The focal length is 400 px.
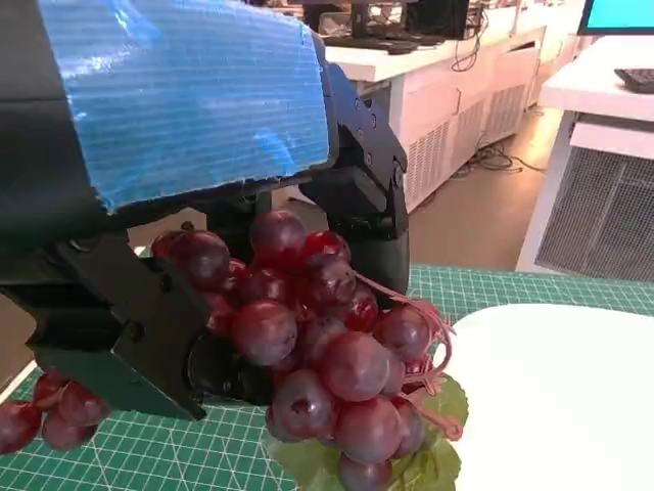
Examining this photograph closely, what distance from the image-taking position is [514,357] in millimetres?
265

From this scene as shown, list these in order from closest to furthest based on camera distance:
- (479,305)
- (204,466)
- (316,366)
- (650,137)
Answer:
(316,366) < (204,466) < (479,305) < (650,137)

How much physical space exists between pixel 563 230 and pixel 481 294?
1.193m

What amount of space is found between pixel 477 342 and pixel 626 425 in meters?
0.110

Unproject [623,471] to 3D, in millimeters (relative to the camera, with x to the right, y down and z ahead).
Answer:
(174, 130, 231)

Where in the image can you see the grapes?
(330, 350)

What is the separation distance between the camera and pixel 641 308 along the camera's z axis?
35.3 centimetres

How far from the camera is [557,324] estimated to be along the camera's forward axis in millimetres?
259

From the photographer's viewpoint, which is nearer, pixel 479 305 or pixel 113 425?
pixel 113 425

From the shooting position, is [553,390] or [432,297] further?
[432,297]

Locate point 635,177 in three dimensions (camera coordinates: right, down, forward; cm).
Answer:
(94.2, -21.5, 120.6)

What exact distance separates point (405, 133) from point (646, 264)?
96.1 centimetres

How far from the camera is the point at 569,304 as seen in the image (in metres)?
0.359

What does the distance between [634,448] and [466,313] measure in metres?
0.141

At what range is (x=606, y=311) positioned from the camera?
0.257 meters

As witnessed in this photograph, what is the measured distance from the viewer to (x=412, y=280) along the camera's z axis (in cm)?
38.8

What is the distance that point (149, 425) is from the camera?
0.260 meters

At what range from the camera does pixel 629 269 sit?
1.362 m
